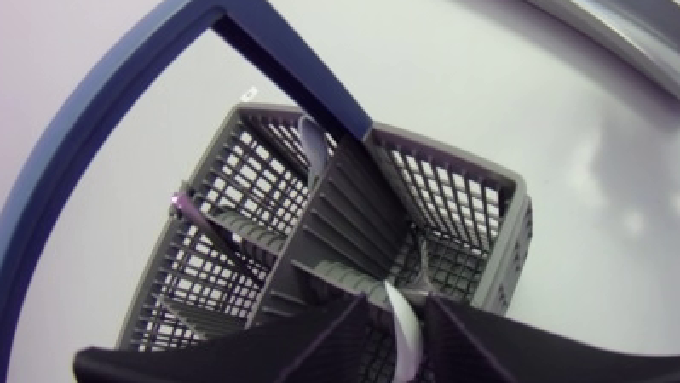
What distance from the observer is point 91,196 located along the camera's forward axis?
1.515ft

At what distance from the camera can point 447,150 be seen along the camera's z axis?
0.135 meters

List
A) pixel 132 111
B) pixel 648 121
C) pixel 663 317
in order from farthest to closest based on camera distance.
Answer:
pixel 132 111
pixel 648 121
pixel 663 317

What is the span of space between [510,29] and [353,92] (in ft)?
0.489

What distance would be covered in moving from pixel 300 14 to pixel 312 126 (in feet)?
1.073

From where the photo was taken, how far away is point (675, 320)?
156mm

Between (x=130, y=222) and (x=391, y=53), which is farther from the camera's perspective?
(x=130, y=222)

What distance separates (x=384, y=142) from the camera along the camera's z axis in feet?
0.508

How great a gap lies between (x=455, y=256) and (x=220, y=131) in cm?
15.1

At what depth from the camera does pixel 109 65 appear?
71 millimetres

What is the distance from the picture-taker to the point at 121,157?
0.458 meters

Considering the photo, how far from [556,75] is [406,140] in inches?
7.53

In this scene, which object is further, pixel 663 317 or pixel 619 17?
pixel 619 17

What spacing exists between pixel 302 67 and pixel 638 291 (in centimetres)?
22.1

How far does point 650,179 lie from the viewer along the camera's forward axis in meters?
0.196

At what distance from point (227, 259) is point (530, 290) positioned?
17.9cm

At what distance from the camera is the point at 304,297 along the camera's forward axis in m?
0.161

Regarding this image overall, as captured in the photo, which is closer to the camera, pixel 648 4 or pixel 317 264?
pixel 317 264

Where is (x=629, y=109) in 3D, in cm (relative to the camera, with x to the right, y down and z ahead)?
(20.8, -6.3, 22.0)

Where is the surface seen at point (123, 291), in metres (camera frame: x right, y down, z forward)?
(-0.234, 0.102, 0.356)

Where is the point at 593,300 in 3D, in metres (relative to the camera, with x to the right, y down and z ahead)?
(0.148, 0.065, 0.186)

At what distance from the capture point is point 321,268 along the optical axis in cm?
16.1

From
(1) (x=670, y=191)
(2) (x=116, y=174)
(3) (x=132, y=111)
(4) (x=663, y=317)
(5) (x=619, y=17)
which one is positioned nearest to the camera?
(4) (x=663, y=317)
